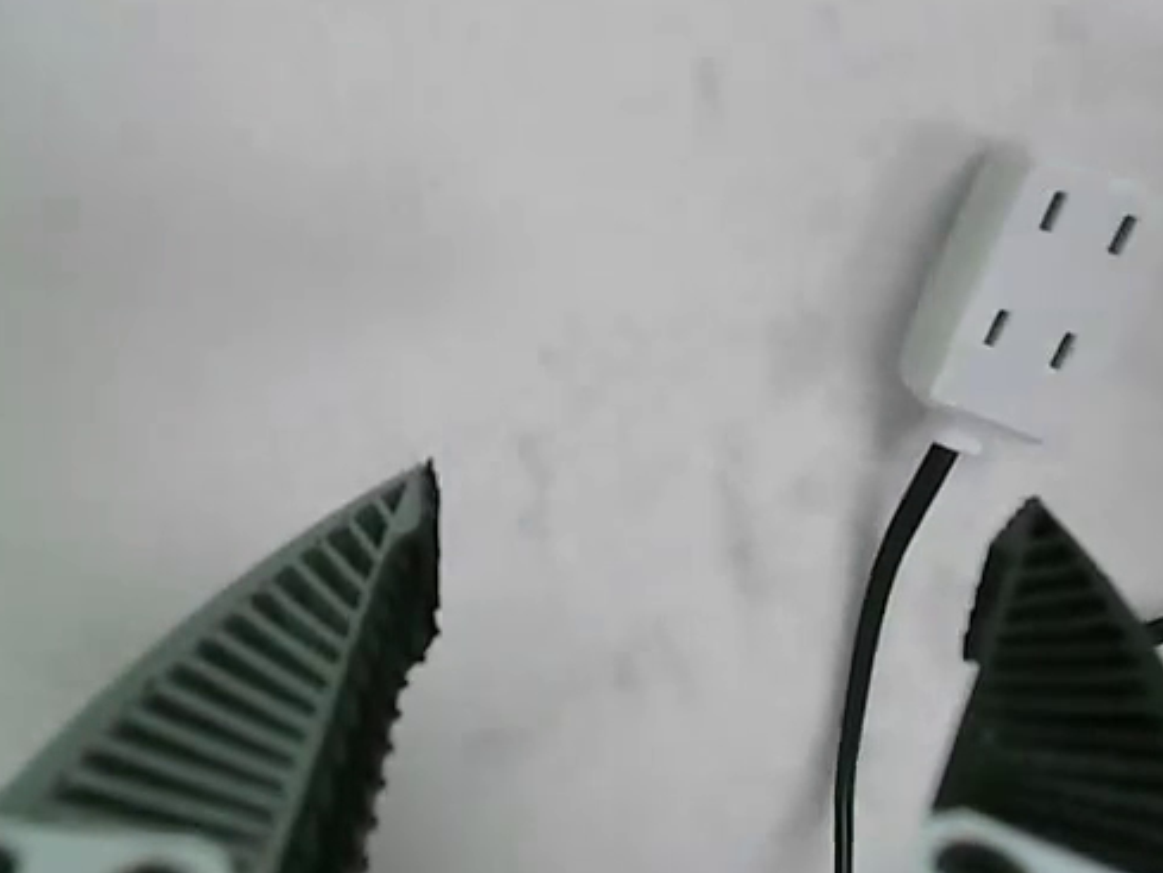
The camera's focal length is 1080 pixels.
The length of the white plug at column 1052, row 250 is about 4.5 centimetres.
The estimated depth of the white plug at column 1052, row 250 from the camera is 17.9 centimetres.
